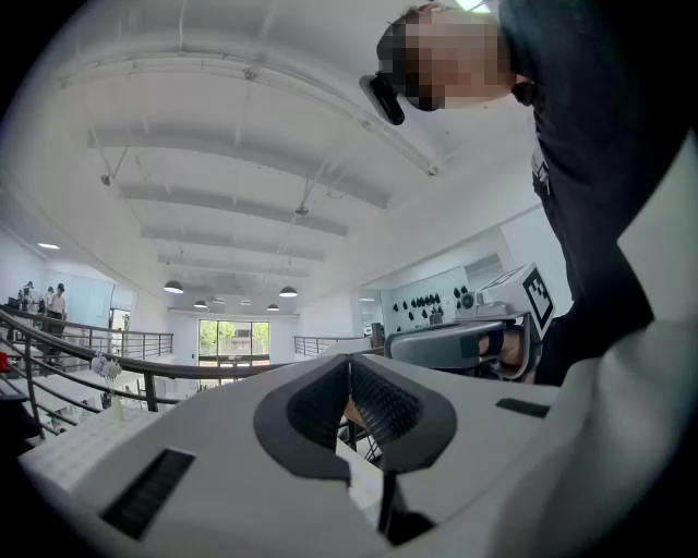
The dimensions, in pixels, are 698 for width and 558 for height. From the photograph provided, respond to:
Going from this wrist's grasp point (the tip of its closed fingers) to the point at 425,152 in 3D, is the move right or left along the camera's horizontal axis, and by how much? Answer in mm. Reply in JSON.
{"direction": "right", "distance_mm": 1130}

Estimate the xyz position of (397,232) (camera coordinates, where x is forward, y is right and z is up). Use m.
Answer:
(3.101, 0.979, 0.854)

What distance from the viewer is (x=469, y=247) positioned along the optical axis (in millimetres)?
3166

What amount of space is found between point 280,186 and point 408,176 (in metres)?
2.378

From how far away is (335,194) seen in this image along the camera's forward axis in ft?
9.309

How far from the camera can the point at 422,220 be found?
264.4 centimetres

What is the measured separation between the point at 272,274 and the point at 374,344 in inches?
175.14

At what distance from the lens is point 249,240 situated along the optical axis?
427.7 centimetres

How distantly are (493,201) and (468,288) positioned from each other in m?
2.488

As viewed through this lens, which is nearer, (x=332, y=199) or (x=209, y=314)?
(x=332, y=199)

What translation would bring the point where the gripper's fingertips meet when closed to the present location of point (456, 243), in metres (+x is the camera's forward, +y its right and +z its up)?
(2.028, 1.583, 0.531)

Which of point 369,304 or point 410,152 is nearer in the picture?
point 410,152

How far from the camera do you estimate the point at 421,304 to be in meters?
4.559

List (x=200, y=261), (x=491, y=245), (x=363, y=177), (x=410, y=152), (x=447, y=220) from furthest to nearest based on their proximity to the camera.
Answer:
1. (x=200, y=261)
2. (x=491, y=245)
3. (x=363, y=177)
4. (x=447, y=220)
5. (x=410, y=152)

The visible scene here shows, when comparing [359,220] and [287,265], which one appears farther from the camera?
[287,265]

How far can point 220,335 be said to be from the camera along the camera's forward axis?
612.7cm

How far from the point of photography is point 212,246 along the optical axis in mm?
3824

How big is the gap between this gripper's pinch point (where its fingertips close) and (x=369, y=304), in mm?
5786

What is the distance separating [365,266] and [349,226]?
122.6cm

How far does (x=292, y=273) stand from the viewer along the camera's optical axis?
6.183 meters

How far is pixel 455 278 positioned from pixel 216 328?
932.7cm

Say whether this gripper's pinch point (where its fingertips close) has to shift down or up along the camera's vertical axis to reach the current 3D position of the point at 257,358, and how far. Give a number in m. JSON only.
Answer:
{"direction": "down", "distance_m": 3.733}

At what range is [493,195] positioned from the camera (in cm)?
165.4

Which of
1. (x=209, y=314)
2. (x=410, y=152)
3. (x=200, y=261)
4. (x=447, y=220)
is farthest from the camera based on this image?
(x=209, y=314)

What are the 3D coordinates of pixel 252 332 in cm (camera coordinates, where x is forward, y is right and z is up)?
(674.0, -434.0, -260.6)

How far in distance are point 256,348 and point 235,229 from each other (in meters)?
5.596

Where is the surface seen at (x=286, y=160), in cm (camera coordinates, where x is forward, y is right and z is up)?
(222.0, -96.9, 183.5)
